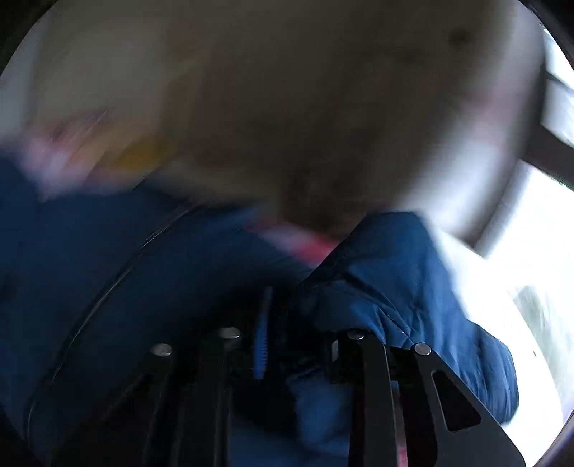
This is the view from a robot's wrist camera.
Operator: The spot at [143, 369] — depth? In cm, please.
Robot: 5.5cm
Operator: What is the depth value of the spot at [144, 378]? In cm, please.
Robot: 5.2cm
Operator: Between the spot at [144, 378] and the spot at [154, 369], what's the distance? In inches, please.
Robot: 0.2in
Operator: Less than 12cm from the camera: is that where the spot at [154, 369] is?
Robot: Yes
